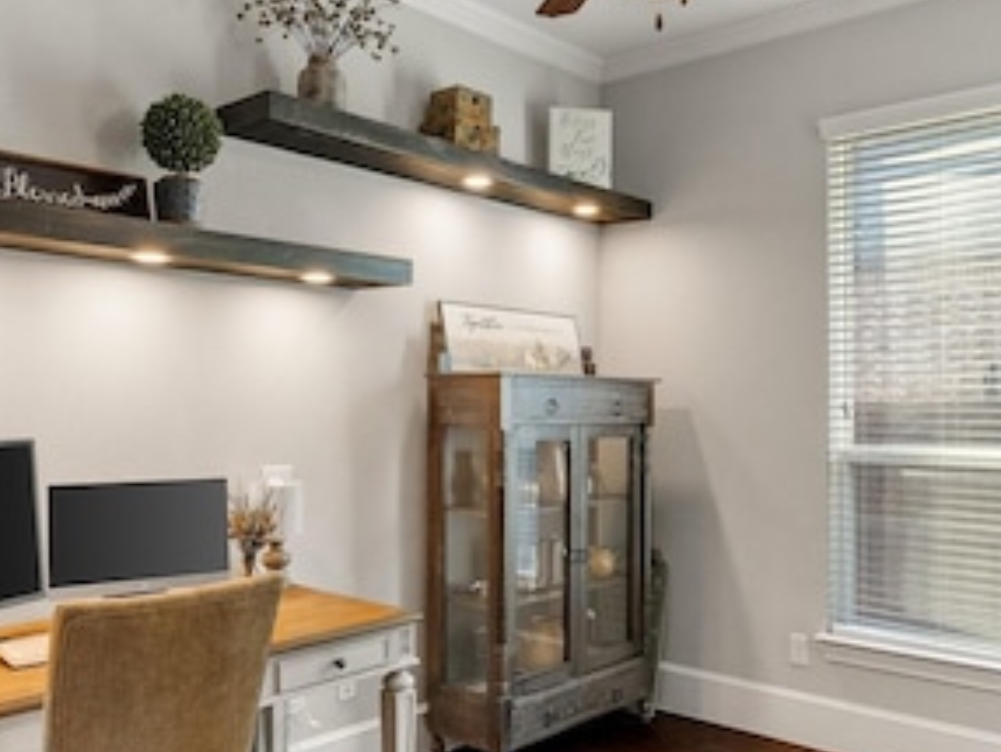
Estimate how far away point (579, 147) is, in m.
4.254
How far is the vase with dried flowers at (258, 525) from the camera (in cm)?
303.5
